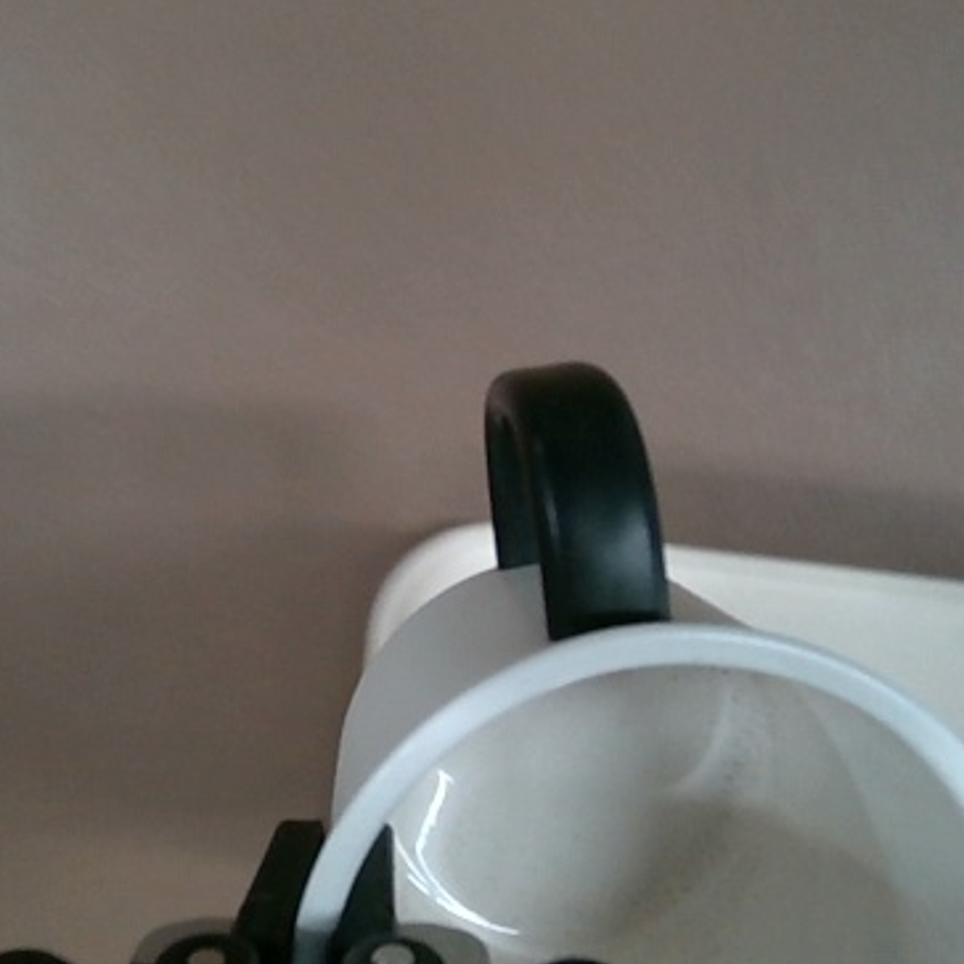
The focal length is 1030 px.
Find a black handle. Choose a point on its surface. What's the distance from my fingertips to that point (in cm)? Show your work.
Where the fingertips would meet: pixel (328, 918), depth: about 16.4 cm
Black handle: pixel (576, 493), depth: about 12.8 cm
Forward = object depth - fingertip depth = 12.8 - 16.4 = -3.6 cm
Right of the fingertips: about 3.3 cm
Down from the fingertips: about -6.7 cm
Straight-line distance = sqrt(forward^2 + right^2 + down^2) = sqrt((-3.6)^2 + 3.3^2 + (-6.7)^2) = 8.3 cm
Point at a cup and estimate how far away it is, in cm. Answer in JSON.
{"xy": [703, 891], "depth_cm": 18.6}
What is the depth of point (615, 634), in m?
0.124
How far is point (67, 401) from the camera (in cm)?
29.7
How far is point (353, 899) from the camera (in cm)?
13.5
